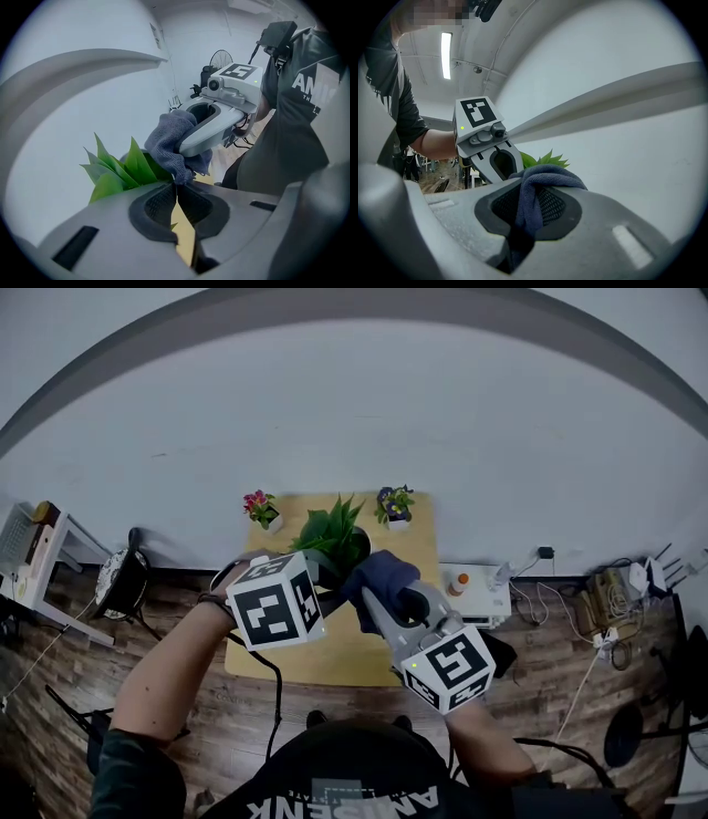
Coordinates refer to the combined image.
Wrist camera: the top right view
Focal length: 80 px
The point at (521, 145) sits 1.067 meters from the camera.
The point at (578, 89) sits 0.389 meters from the camera.
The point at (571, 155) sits 0.540 meters from the camera.
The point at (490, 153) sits 0.137 meters from the camera.
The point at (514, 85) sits 1.181 meters from the camera.
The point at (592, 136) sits 0.445 meters from the camera.
